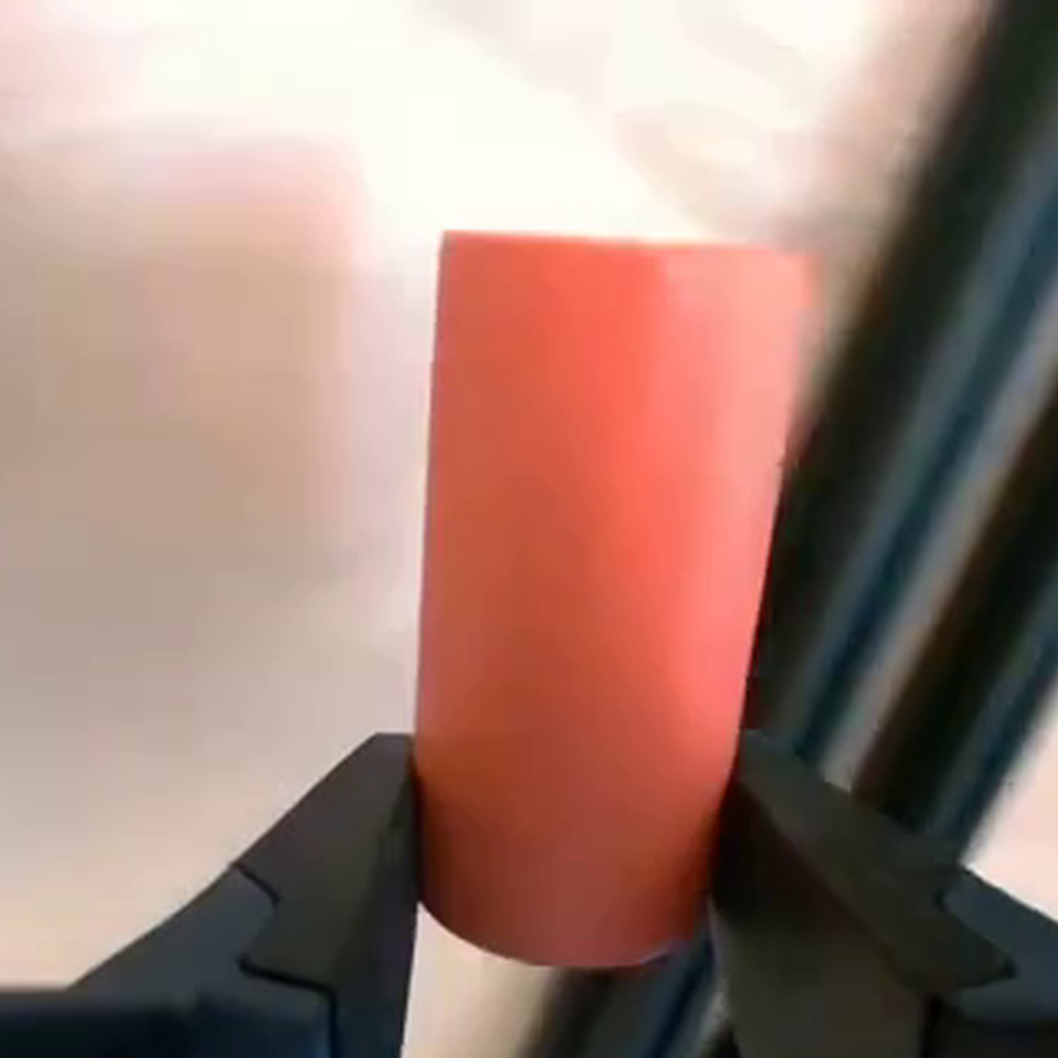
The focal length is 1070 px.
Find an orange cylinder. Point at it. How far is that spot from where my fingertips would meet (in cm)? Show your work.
Where the fingertips would meet: pixel (568, 774), depth ≈ 10.9 cm
Orange cylinder: pixel (612, 343), depth ≈ 7.5 cm
Ahead = object depth - fingertip depth = 7.5 - 10.9 = -3.4 cm
Right of the fingertips ≈ 0.0 cm
Down from the fingertips ≈ -3.6 cm
Total distance = √(ahead² + right² + down²) = √((-3.4)² + 0.0² + (-3.6)²) = 5.0 cm
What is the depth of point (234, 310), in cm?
12.8
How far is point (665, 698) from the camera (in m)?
0.084
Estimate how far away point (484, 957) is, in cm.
19.5
